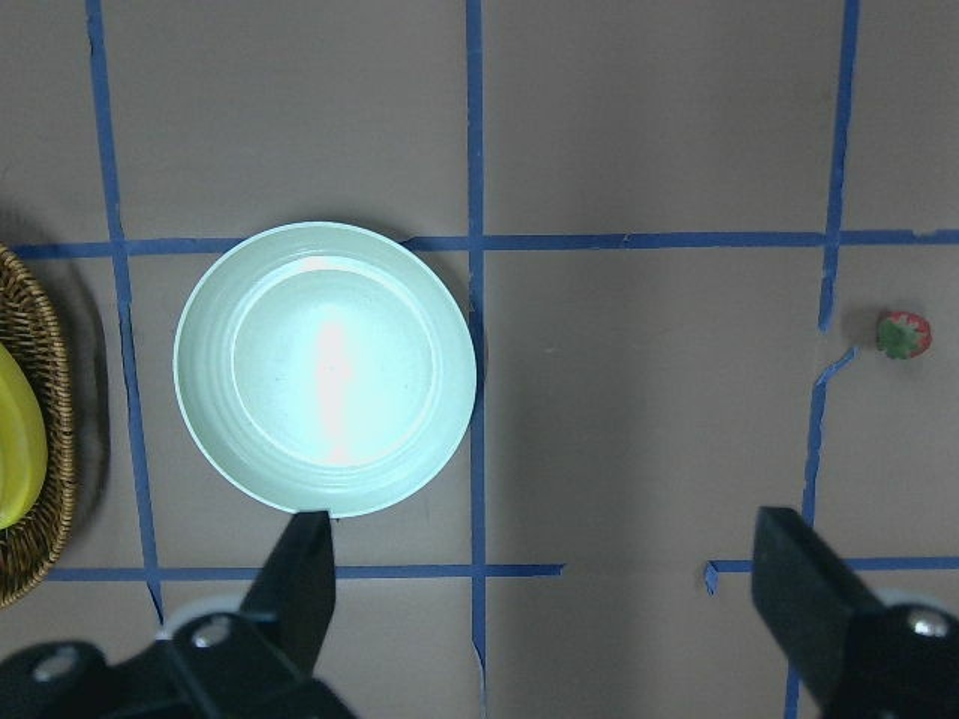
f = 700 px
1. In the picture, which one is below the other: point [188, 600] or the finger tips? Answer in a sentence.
Point [188, 600] appears below the finger tips in the picture.
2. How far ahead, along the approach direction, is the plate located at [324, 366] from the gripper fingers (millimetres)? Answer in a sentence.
Moving straight along its axis, the tool tip reaches the level of the plate located at [324, 366] after 314 mm.
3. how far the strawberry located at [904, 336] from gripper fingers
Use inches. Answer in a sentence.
Distance from the claw tips to the strawberry located at [904, 336] is estimated at 15.6 in.
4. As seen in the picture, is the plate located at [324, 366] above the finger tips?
Yes.
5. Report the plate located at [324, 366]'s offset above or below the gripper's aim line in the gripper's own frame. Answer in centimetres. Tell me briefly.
It's 3.3 cm down.
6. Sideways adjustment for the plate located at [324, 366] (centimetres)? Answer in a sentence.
To be in line with the plate located at [324, 366], the fingertips should slide 13.2 cm left.
